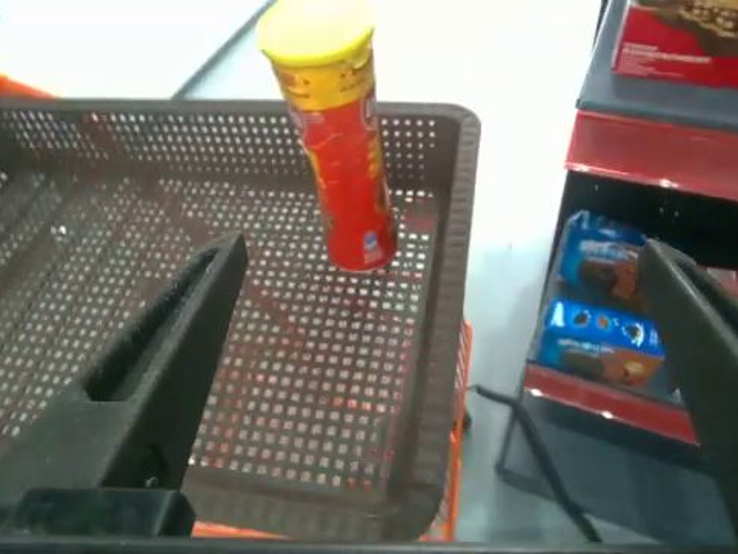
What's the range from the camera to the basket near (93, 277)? 46.9 cm
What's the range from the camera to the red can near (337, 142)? 31.6 cm
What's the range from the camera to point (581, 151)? 33.9 cm
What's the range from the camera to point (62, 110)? 51.6 cm
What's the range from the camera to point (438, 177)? 46.9 cm
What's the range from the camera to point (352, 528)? 26.2 cm
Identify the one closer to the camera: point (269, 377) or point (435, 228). point (269, 377)
